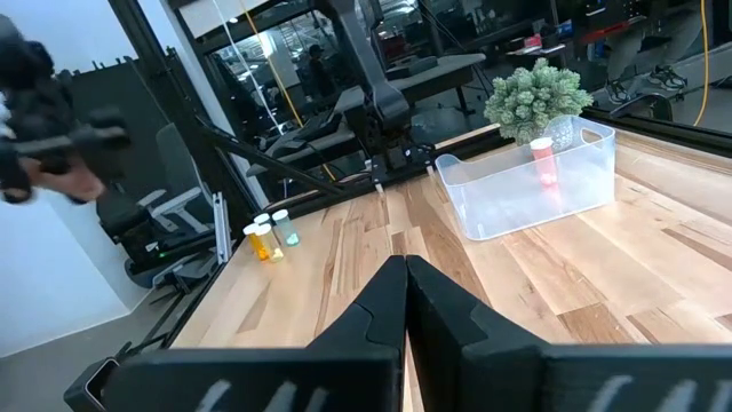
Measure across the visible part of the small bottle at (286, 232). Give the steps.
Physical size ≈ 6.4 cm
Edges: (278, 211), (291, 245)
Apparent size = √((291 - 278)² + (245 - 211)²) = 36 px
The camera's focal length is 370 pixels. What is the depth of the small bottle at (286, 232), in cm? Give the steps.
Distance = focal length × physical size / apparent size = 370 × 6.4 / 36 = 65.8 cm
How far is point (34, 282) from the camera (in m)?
2.46
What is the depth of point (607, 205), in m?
0.42
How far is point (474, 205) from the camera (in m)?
0.42
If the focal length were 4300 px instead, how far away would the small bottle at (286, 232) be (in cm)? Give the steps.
Distance = focal length × physical size / apparent size = 4300 × 6.4 / 36 = 764.4 cm
